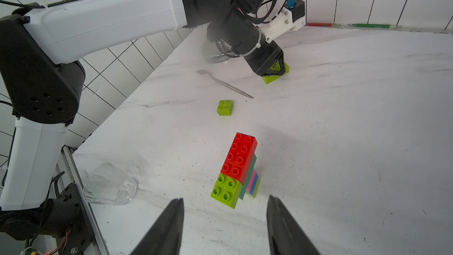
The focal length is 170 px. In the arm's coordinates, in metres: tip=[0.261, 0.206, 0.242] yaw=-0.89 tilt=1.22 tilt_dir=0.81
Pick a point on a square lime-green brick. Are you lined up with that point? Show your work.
Square lime-green brick: at (226, 190)
Where the gripper would land if lowered vertically: (276, 250)
Gap right in the image ≈ -0.042 m
Gap up in the image ≈ 0.052 m
Image right, in the arm's axes = (cos(yaw), sin(yaw)) = (cos(-0.89), sin(-0.89)) = (0.629, -0.777)
Image up, in the arm's axes = (-sin(yaw), cos(yaw)) = (0.777, 0.629)
Move = gap right · image right + gap up · image up = -0.042 · (0.629, -0.777) + 0.052 · (0.777, 0.629) = (0.014, 0.065) m
Goal = tip + move = (0.261, 0.206) + (0.014, 0.065) = (0.275, 0.271) m
Length of the move = √(0.014² + 0.065²) = 0.066 m
Lined up (within 0.02 m)? 0.066 ≥ 0.02, so no
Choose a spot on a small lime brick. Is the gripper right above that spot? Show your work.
Small lime brick: at (268, 79)
Where the gripper would land if lowered vertically: (276, 250)
Gap right in the image ≈ 0.042 m, ignoring height (the point only appears left of the landing spot because of the viewpoint)
Gap up in the image ≈ 0.315 m
Image right, in the arm's axes = (cos(yaw), sin(yaw)) = (cos(-0.89), sin(-0.89)) = (0.629, -0.777)
Image up, in the arm's axes = (-sin(yaw), cos(yaw)) = (0.777, 0.629)
Move = gap right · image right + gap up · image up = 0.042 · (0.629, -0.777) + 0.315 · (0.777, 0.629) = (0.271, 0.166) m
Goal = tip + move = (0.261, 0.206) + (0.271, 0.166) = (0.532, 0.372) m
Length of the move = √(0.271² + 0.166²) = 0.318 m
Lined up (within 0.02 m)? 0.318 ≥ 0.02, so no
